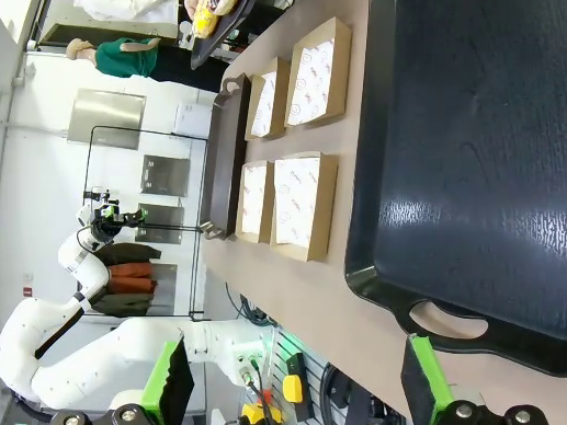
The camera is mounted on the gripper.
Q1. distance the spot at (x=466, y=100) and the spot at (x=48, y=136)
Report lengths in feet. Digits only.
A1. 13.5

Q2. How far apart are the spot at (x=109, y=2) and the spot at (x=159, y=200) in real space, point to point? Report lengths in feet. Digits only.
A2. 7.8

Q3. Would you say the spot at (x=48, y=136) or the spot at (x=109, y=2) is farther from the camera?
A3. spot at (x=48, y=136)

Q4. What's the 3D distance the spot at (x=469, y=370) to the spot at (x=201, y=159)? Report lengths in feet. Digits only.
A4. 13.0

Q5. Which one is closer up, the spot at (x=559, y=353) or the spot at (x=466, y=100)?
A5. spot at (x=559, y=353)

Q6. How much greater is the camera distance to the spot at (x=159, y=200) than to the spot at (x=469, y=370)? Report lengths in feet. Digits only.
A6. 12.0

